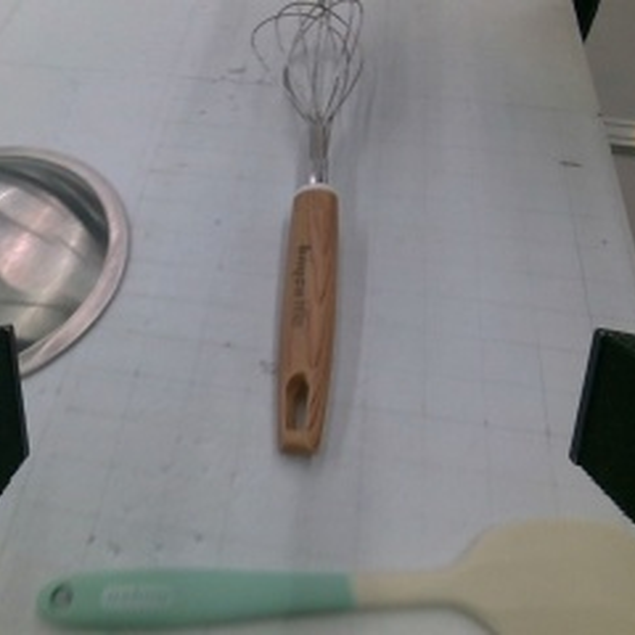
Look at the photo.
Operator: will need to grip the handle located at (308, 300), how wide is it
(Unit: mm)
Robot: 21 millimeters
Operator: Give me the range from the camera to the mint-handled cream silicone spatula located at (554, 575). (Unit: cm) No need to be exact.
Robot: 20 centimeters
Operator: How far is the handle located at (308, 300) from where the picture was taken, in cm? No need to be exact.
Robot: 23 centimeters
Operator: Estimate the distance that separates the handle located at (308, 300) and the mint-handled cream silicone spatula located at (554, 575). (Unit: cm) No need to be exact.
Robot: 13 centimeters
